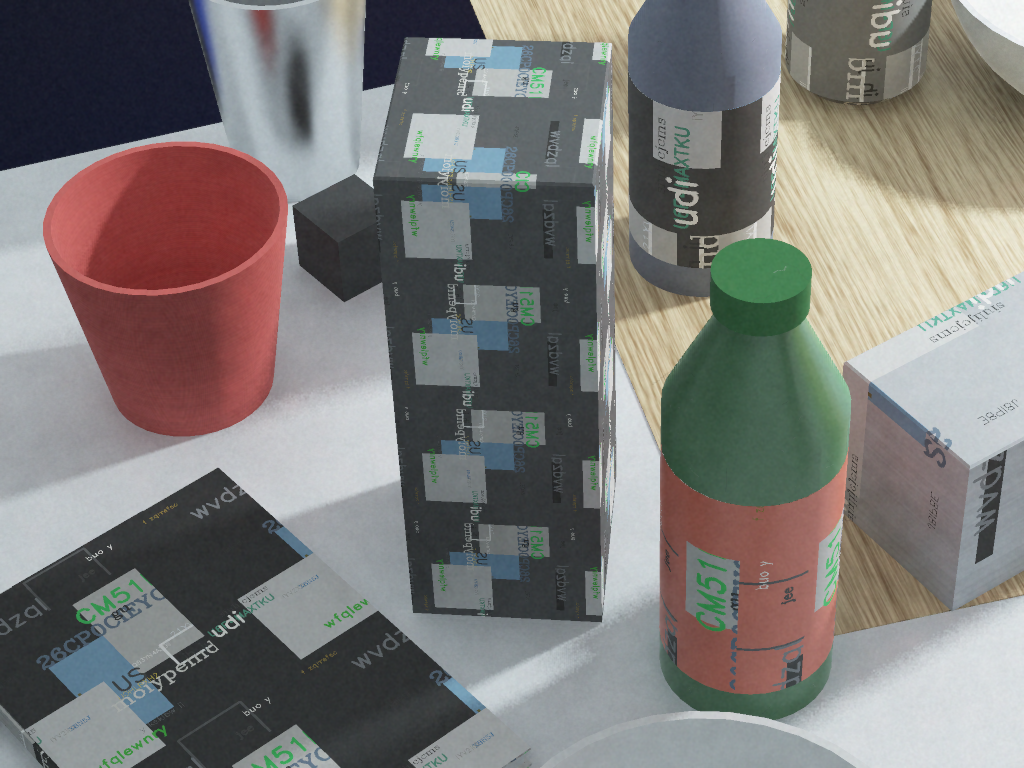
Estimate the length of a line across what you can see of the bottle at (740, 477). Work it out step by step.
True size ≈ 5.8 cm
Endpoints: (660, 476), (845, 480)
Size in the image = √((845 - 660)² + (480 - 476)²) = 185 px
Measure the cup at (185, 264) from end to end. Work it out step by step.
True size ≈ 11.0 cm
Endpoints: (134, 148), (251, 413)
Size in the image = √((251 - 134)² + (413 - 148)²) = 290 px
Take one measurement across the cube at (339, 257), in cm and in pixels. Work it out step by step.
True size ≈ 4.7 cm
Endpoints: (331, 186), (345, 301)
Size in the image = √((345 - 331)² + (301 - 186)²) = 116 px
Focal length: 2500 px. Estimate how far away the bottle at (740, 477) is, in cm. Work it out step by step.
Depth = focal length · true size / size in the image = 2500 · 5.8 / 185 = 78.4 cm
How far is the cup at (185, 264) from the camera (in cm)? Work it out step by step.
Depth = focal length · true size / size in the image = 2500 · 11.0 / 290 = 94.8 cm
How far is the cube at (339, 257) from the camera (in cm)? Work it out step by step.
Depth = focal length · true size / size in the image = 2500 · 4.7 / 116 = 101.3 cm
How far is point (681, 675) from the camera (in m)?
0.836
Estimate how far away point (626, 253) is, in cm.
101.9
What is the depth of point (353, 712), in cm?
83.4
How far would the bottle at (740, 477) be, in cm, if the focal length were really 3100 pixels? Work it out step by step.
Depth = focal length · true size / size in the image = 3100 · 5.8 / 185 = 97.2 cm
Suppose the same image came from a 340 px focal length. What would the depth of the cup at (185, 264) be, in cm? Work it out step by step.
Depth = focal length · true size / size in the image = 340 · 11.0 / 290 = 12.9 cm
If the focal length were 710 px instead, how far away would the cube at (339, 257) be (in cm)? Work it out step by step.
Depth = focal length · true size / size in the image = 710 · 4.7 / 116 = 28.8 cm
